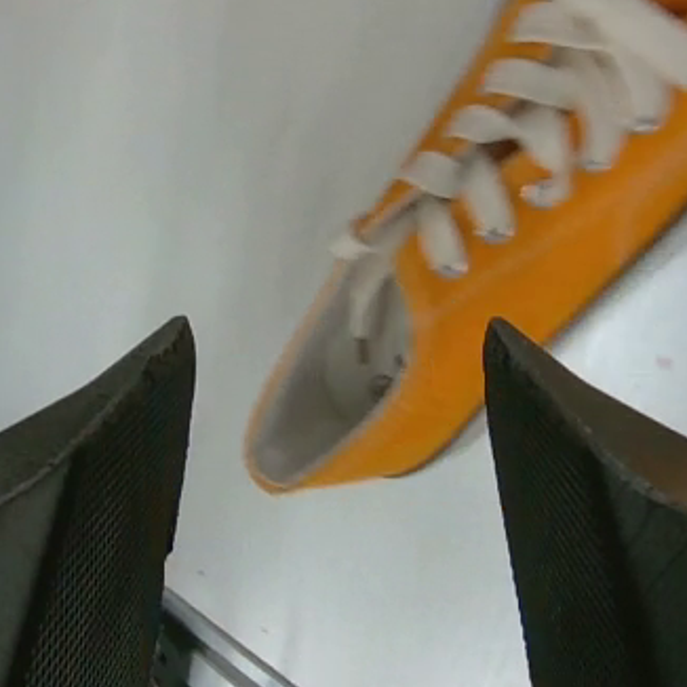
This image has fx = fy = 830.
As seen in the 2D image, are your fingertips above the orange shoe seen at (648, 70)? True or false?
False.
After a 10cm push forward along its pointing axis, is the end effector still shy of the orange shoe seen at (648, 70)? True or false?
false
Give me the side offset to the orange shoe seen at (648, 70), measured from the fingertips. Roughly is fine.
To be in line with the orange shoe seen at (648, 70), the fingertips should slide 8cm to the right.
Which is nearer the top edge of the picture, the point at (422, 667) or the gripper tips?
The gripper tips are closer to the top edge than the point at (422, 667).
